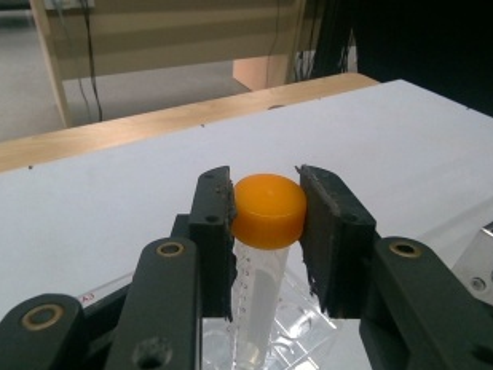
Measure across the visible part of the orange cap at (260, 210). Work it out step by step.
True span ~ 1.8 cm
Edges: (236, 209), (303, 214)
Span in the image = sqrt((303 - 236)**2 + (214 - 209)**2) = 67 px
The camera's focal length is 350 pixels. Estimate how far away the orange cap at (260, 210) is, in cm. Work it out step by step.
Depth = focal length * true span / span in the image = 350 * 1.8 / 67 = 9.4 cm
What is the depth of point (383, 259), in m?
0.07
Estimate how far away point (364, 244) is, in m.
0.08
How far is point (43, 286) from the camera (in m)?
0.24
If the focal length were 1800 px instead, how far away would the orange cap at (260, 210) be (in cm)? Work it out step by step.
Depth = focal length * true span / span in the image = 1800 * 1.8 / 67 = 48.4 cm
